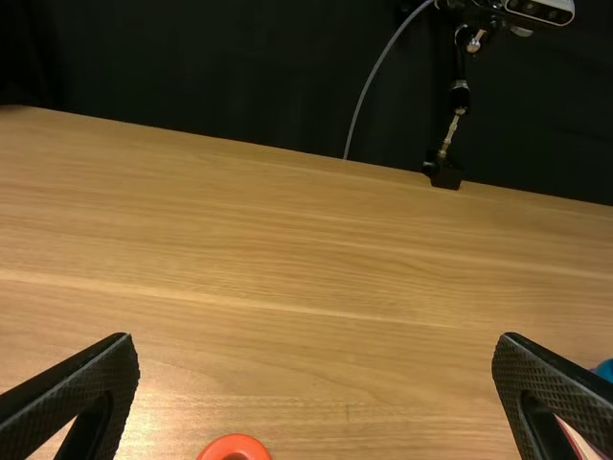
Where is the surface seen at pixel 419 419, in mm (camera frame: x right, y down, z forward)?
(74, 129, 252)

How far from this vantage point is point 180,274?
0.32m

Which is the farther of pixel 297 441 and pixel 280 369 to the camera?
pixel 280 369

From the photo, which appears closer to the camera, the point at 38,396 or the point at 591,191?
the point at 38,396

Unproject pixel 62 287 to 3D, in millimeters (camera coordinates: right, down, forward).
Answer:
(-191, 46, 286)

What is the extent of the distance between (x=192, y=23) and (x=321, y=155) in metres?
0.28

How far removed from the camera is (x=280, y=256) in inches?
14.63

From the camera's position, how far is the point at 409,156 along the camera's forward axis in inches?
27.00

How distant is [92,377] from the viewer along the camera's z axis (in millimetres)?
68

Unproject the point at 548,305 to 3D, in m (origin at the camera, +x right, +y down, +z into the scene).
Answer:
(0.250, 0.081, 0.389)

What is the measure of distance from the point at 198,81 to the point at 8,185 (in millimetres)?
321

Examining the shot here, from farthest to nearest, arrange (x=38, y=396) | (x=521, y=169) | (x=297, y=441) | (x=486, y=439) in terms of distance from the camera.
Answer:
(x=521, y=169), (x=486, y=439), (x=297, y=441), (x=38, y=396)

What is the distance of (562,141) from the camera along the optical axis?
2.309 feet

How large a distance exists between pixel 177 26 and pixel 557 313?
62.6 centimetres

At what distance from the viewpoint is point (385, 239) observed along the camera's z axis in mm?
437

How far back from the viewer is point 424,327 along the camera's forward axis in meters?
0.33

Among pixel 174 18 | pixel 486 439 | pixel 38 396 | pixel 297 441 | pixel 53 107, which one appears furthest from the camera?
pixel 53 107

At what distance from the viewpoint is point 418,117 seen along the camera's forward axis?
0.65 meters

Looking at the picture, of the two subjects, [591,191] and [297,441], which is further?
[591,191]

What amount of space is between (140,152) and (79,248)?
0.21 meters

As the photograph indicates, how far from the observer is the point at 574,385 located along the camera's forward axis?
2.45 inches

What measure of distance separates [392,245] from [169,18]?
0.47 meters

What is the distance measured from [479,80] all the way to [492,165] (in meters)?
0.17
